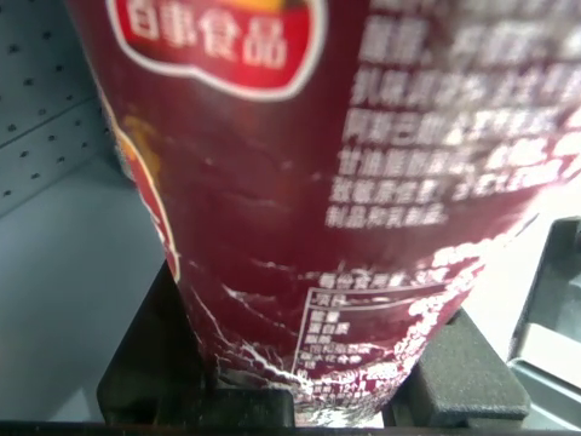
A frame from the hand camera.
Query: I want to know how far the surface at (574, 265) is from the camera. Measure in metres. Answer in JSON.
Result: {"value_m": 0.504}
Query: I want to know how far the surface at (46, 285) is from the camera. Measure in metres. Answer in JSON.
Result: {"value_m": 0.251}
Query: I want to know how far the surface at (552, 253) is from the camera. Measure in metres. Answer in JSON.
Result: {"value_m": 0.517}
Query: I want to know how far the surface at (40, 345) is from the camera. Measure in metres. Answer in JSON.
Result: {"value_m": 0.228}
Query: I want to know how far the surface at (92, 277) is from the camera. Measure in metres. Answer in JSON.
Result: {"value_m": 0.260}
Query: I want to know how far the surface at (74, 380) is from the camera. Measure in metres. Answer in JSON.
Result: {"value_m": 0.220}
